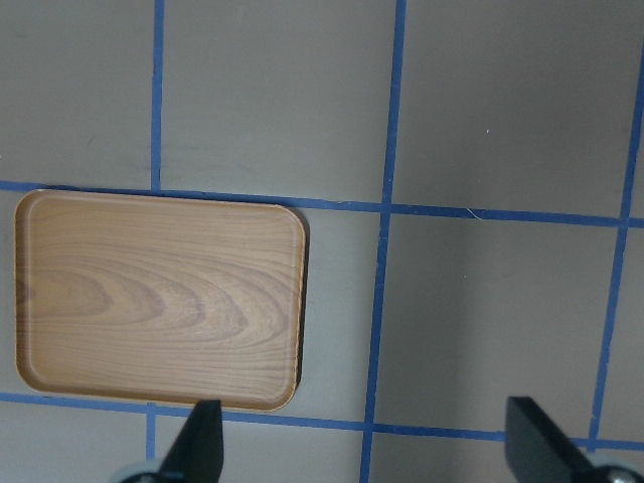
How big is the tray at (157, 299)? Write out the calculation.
Actual size ≈ 31.2 cm
Edges: (16, 289), (301, 310)
Size in pixels = √((301 − 16)² + (310 − 289)²) = 286 px
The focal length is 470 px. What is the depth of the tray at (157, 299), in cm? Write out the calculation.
Distance = focal length × actual size ÷ size in pixels = 470 × 31.2 ÷ 286 = 51.3 cm
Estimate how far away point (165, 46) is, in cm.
47.6
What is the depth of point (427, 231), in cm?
48.6
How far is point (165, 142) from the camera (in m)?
0.487
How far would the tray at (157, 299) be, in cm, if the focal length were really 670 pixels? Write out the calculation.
Distance = focal length × actual size ÷ size in pixels = 670 × 31.2 ÷ 286 = 73.1 cm
